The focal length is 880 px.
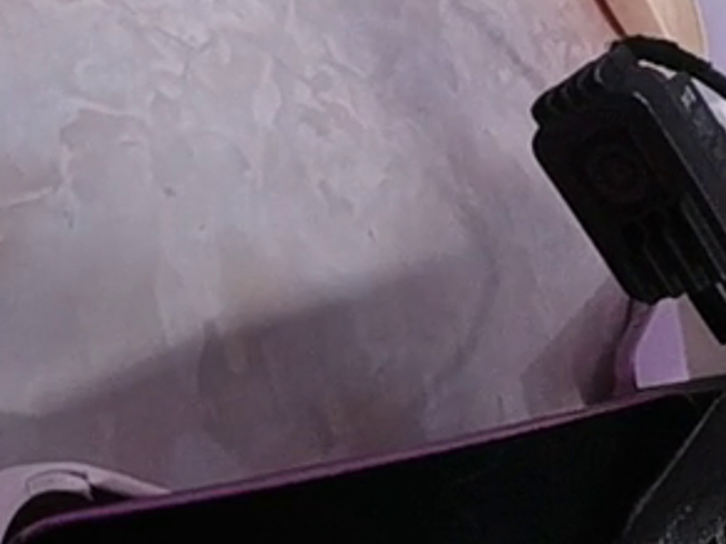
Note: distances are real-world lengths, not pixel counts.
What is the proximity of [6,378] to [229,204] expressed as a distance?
2.42 inches

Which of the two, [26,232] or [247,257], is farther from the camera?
[247,257]

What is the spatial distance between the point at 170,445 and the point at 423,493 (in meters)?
0.042

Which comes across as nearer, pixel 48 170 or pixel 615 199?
pixel 48 170

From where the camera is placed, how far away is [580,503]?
0.154 meters

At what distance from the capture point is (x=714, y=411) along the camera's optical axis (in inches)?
6.76

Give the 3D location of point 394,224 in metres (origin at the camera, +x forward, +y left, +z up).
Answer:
(0.213, -0.008, 0.011)

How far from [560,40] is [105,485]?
294 mm

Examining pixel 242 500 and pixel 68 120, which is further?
pixel 68 120

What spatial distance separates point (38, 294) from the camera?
5.00 inches

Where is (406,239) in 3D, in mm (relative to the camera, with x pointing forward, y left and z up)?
(217, -11, 8)

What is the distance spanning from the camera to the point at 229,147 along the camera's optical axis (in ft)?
0.561

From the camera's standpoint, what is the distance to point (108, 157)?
0.144m

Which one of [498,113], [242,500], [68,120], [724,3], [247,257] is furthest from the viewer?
[724,3]

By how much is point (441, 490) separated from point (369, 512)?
0.56 inches

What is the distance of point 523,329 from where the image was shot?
261 millimetres

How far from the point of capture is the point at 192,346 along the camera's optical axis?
15.1cm

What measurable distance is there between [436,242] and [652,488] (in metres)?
0.092

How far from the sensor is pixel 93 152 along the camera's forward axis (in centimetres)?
14.2

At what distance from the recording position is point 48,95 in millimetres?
137

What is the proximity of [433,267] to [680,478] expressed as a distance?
8.8cm

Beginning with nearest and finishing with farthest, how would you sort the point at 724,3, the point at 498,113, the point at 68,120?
1. the point at 68,120
2. the point at 498,113
3. the point at 724,3

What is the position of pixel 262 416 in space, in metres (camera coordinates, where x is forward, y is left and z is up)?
(0.161, 0.019, -0.027)
